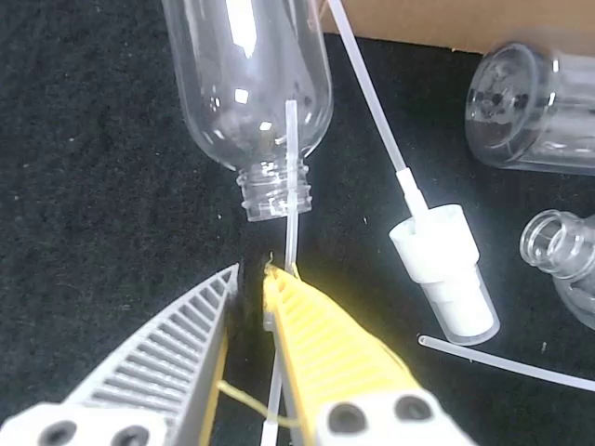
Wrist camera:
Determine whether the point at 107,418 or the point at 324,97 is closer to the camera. point at 107,418
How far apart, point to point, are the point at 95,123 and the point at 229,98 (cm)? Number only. 6
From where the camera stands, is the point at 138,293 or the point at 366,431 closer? point at 366,431
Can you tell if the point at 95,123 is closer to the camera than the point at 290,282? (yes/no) No.
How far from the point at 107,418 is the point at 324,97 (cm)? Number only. 9
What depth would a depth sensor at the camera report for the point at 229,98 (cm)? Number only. 11
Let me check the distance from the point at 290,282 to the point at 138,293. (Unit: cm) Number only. 5
